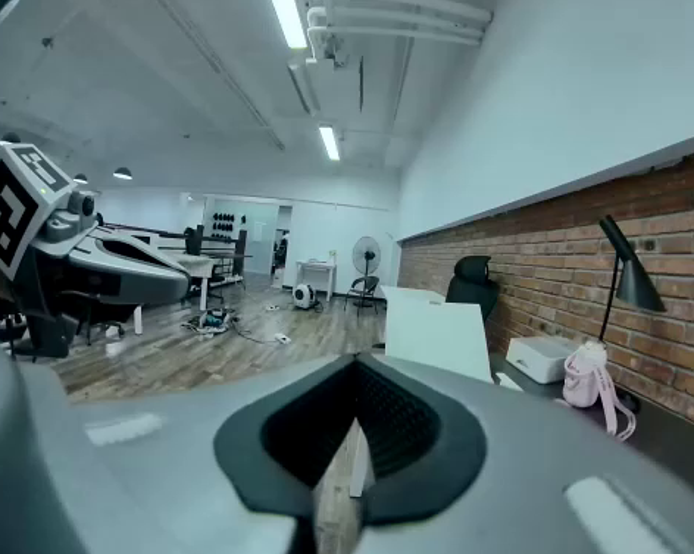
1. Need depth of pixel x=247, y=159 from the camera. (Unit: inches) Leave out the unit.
168.8
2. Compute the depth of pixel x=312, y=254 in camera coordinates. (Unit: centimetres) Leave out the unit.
482.8
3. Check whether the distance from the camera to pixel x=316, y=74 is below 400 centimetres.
yes
